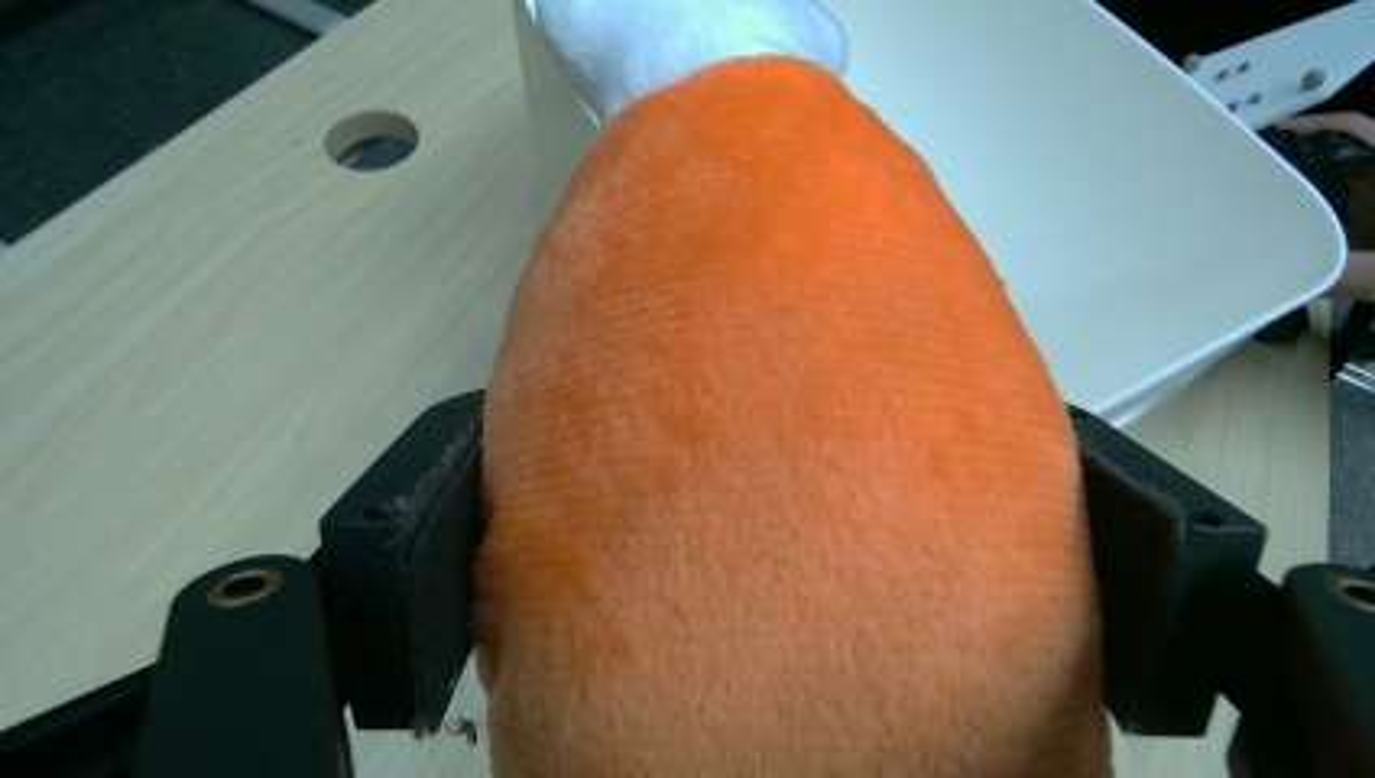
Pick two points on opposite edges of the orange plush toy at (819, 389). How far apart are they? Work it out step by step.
Real span ≈ 6.0 cm
Endpoints: (491, 389), (1055, 389)
Span in pixels = 1055 − 491 = 564 px
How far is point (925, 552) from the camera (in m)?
0.060
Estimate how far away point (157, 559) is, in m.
0.263
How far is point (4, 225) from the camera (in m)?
1.097
